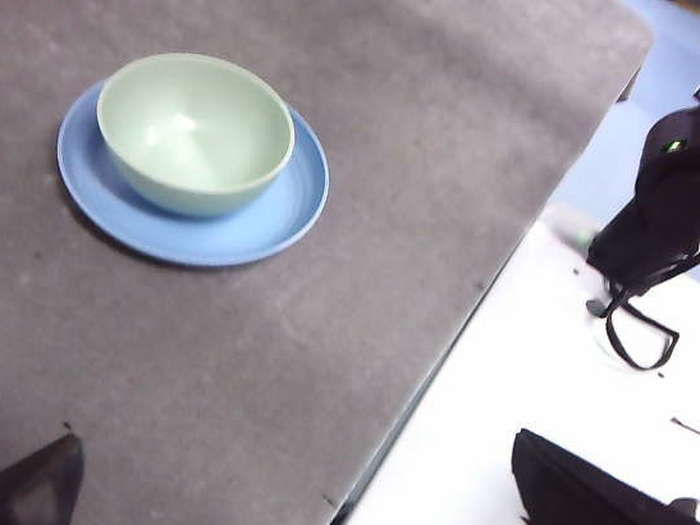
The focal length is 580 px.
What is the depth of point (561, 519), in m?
0.101
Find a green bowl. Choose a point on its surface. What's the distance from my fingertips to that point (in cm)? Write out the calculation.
Where the fingertips would meet: pixel (304, 447), depth ≈ 12.3 cm
Green bowl: pixel (197, 133), depth ≈ 46.9 cm
Ahead = object depth − fingertip depth = 46.9 − 12.3 = 34.6 cm
Right of the fingertips ≈ -8.4 cm
Down from the fingertips ≈ -17.0 cm
Straight-line distance = √(ahead² + right² + down²) = √(34.6² + (-8.4)² + (-17.0)²) = 39.5 cm
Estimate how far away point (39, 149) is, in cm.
44.0
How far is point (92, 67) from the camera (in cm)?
50.2
